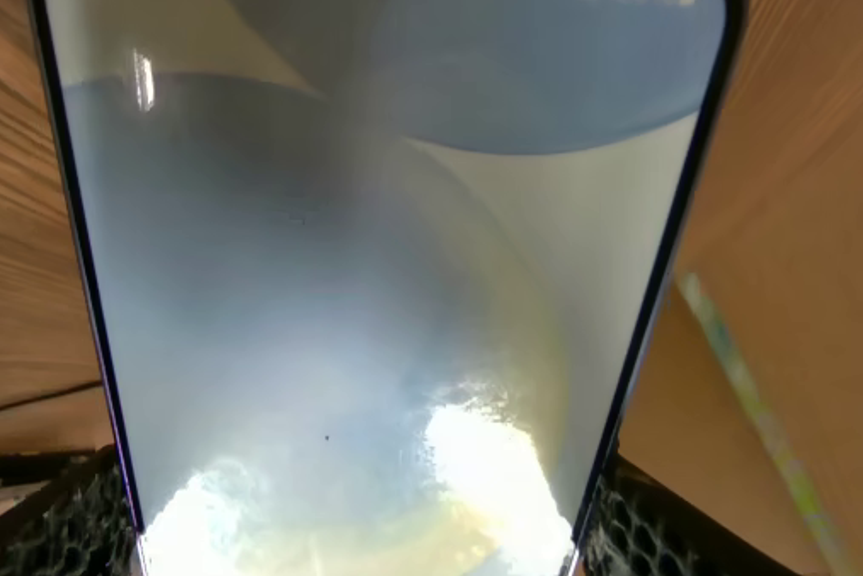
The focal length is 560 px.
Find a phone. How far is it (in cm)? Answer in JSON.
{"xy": [380, 154], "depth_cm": 6.7}
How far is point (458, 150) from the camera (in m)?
0.07
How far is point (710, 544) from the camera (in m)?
0.06
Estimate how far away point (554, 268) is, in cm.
7.2
